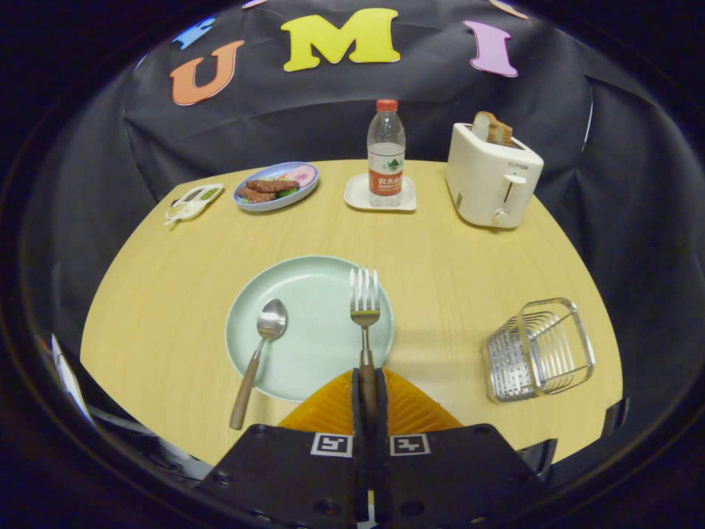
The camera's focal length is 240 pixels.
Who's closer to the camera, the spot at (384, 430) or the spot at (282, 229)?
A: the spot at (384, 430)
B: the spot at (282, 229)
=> A
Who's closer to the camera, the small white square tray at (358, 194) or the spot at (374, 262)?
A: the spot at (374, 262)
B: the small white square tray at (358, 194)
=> A
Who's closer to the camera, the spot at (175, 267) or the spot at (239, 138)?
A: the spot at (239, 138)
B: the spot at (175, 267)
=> B
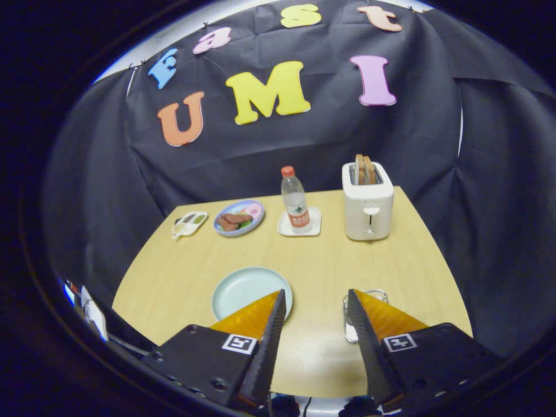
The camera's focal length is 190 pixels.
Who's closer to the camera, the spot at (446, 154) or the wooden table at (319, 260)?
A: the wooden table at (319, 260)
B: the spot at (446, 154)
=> A
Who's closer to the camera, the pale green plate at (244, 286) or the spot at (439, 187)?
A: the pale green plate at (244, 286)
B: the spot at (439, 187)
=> A
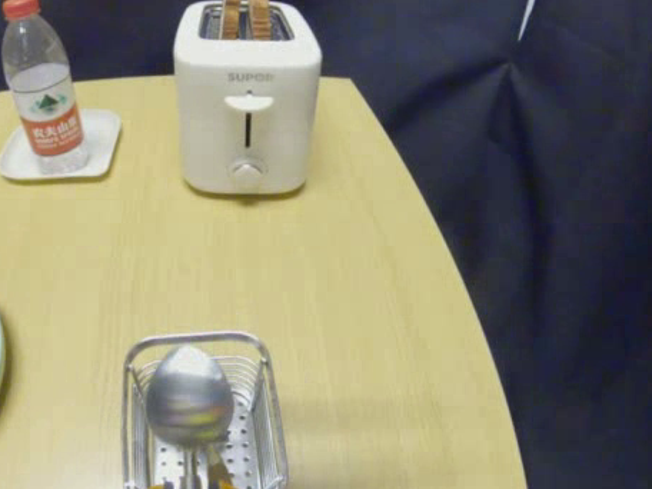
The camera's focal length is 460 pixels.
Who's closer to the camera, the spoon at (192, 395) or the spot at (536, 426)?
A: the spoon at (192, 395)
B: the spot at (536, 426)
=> A
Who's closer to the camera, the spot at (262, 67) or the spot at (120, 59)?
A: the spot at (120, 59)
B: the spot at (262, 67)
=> B
